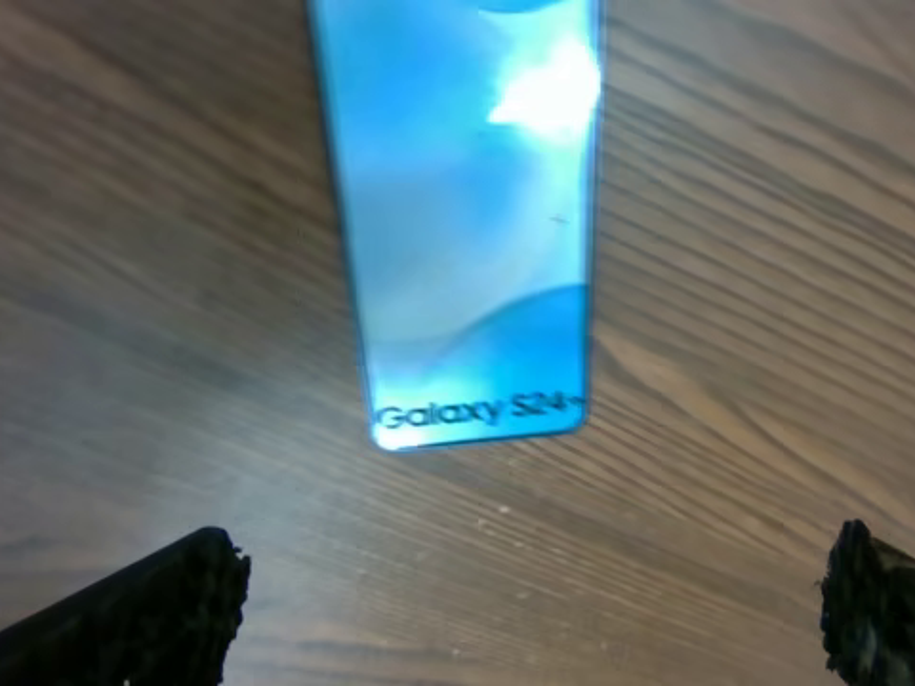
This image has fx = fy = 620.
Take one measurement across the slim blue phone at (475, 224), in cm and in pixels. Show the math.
Actual size ~ 7.6 cm
Edges: (342, 224), (591, 224)
Apparent size = 591 - 342 = 249 px
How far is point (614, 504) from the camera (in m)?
0.254
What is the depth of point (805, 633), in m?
0.310
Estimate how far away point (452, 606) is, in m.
0.263
